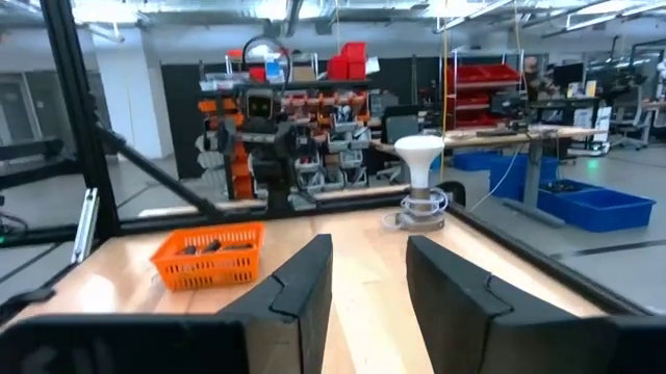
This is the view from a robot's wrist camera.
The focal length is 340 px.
deeper of the point at (554, 139) and the point at (150, 119): the point at (150, 119)
measured distance the point at (96, 36) to the point at (188, 75): 1.6 meters
the point at (154, 53) distance from viewpoint: 4.7 meters
the point at (500, 43) camera range: 5.0 meters
farther one between the point at (331, 171) and the point at (188, 75): the point at (188, 75)
the point at (96, 36) depth: 4.6 meters
